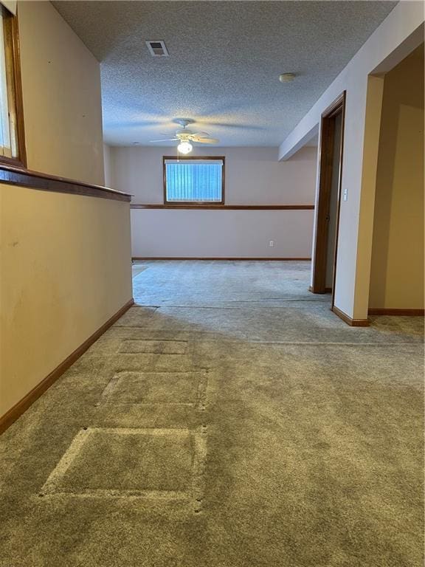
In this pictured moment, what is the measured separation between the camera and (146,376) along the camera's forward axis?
2.17m

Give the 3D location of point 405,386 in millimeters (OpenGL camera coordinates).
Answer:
(1095, -584, -2064)

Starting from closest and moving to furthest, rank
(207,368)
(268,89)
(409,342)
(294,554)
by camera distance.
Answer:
(294,554) < (207,368) < (409,342) < (268,89)

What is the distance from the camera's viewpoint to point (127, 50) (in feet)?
10.0

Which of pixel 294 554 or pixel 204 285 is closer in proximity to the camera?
pixel 294 554

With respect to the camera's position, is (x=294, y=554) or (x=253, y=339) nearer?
(x=294, y=554)

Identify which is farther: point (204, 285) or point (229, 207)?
point (229, 207)

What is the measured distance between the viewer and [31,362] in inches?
73.6

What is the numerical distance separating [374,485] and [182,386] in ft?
3.48

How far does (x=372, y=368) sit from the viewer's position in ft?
7.59

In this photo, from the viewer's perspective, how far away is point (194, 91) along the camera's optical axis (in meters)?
4.10

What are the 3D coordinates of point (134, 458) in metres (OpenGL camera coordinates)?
(-0.31, -0.69, -1.45)

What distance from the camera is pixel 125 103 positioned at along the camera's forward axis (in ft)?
14.8

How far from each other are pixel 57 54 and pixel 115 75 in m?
1.16

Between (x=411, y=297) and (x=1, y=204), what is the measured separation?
349 centimetres

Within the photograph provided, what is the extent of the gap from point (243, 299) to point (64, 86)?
262cm

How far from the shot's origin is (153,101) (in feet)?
14.5

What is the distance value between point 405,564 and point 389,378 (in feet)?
4.20

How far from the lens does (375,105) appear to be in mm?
2895

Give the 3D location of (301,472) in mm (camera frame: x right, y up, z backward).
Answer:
(336, -715, -1375)

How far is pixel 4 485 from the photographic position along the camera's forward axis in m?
1.30

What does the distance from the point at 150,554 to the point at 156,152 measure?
7.48m

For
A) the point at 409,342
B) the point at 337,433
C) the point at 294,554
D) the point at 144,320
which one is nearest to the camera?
the point at 294,554
